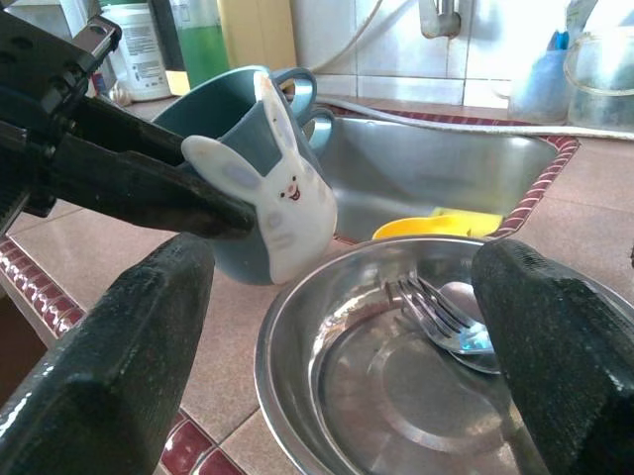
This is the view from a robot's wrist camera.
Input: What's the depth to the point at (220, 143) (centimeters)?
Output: roughly 14.6 cm
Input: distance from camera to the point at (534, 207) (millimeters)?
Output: roughly 297 mm
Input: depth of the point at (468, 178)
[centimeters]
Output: roughly 53.3 cm
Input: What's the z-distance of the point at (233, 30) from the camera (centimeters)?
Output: roughly 59.9 cm
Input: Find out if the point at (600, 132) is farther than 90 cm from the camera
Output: no
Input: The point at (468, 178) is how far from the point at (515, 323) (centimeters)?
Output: roughly 48.9 cm
